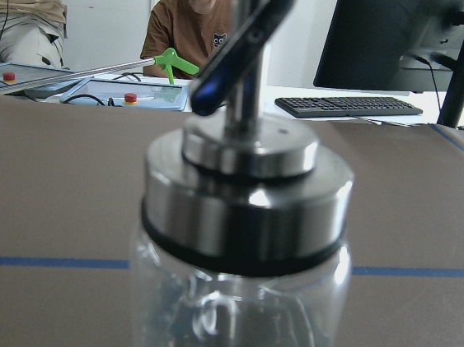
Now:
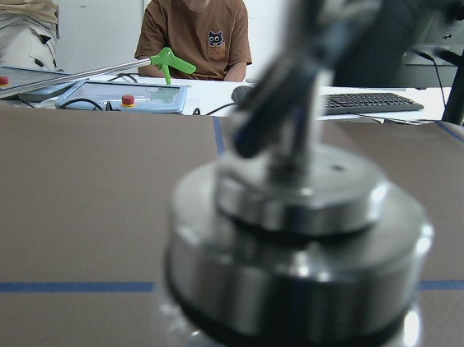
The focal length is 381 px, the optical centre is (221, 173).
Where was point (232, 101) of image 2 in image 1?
hidden
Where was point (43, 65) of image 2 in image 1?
[50, 63]
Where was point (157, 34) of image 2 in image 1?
[162, 35]
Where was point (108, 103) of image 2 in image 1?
[110, 99]
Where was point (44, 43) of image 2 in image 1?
[52, 42]
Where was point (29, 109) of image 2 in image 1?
[33, 103]
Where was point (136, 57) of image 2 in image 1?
[141, 57]
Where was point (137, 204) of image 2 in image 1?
[131, 191]
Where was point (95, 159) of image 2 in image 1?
[94, 150]
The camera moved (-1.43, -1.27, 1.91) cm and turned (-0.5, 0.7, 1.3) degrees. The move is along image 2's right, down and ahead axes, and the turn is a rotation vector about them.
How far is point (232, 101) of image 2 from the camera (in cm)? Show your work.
In image 1: hidden, so can't triangulate
Estimated depth ≈ 109.3 cm
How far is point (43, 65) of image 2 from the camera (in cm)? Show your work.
In image 1: (50, 63)
Lens distortion: small
Without the rotation = (50, 63) rotated by (0.5, -0.7, -1.3) degrees = (41, 63)
Shift in x = 41 - 43 = -2 px, too small to triangulate
Estimated depth ≈ 135.5 cm
